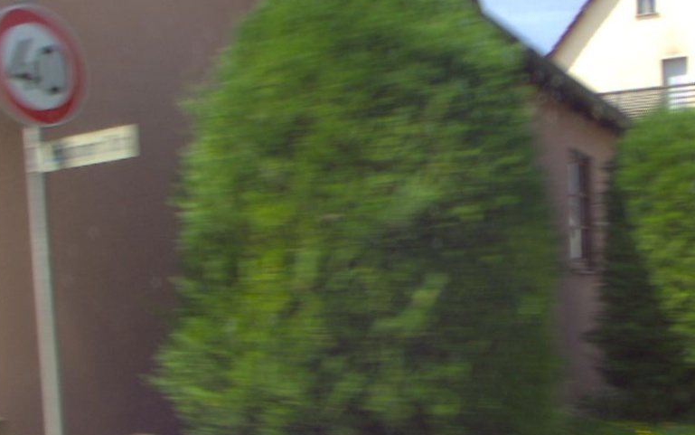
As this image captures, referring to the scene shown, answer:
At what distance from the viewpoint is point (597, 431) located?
751 centimetres

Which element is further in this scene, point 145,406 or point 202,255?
point 145,406

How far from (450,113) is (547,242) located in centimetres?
87

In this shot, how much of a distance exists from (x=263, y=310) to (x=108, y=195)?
174cm

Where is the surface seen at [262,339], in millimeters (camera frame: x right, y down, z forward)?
(-408, 567, 4264)

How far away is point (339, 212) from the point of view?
4163mm

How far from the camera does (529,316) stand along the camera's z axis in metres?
4.33

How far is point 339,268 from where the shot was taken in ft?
13.7

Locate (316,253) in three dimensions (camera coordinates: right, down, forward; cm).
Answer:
(-14, 16, 416)

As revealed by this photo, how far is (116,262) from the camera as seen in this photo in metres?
5.61

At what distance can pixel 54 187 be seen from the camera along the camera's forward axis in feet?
17.0

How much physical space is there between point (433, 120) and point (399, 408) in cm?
132

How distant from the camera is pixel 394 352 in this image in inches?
160

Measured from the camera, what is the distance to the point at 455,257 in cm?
419

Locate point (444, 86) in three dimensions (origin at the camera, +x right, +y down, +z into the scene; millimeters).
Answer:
(470, -600, 4361)

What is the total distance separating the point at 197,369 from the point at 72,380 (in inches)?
43.7

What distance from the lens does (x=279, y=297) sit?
4.25 meters

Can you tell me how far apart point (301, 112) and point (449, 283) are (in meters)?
1.05

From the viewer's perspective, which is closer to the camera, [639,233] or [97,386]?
[97,386]

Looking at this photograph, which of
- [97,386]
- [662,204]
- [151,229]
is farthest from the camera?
[662,204]

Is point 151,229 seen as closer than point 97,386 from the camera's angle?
No

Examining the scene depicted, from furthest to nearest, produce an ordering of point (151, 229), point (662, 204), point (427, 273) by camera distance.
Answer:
point (662, 204)
point (151, 229)
point (427, 273)

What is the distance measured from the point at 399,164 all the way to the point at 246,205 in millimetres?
767
